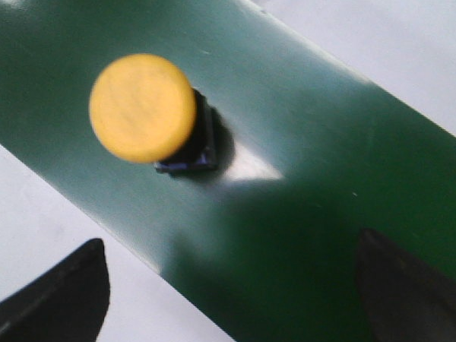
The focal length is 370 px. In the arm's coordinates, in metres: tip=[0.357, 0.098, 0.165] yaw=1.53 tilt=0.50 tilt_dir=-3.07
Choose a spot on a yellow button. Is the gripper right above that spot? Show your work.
Yellow button: at (143, 105)
Where the gripper would land: (246, 243)
Offset right in the picture ≈ -0.031 m
Offset up in the picture ≈ 0.054 m
Picture right, in the arm's axes = (cos(yaw), sin(yaw)) = (cos(1.53), sin(1.53)) = (0.041, 0.999)
Picture up, in the arm's axes = (-sin(yaw), cos(yaw)) = (-0.999, 0.041)
Move = offset right · picture right + offset up · picture up = -0.031 · (0.041, 0.999) + 0.054 · (-0.999, 0.041) = (-0.055, -0.029) m
Goal = tip + move = (0.357, 0.098) + (-0.055, -0.029) = (0.302, 0.069) m
Distance to move = √((-0.055)² + (-0.029)²) = 0.062 m
Lined up (within 0.02 m)? 0.062 ≥ 0.02, so no
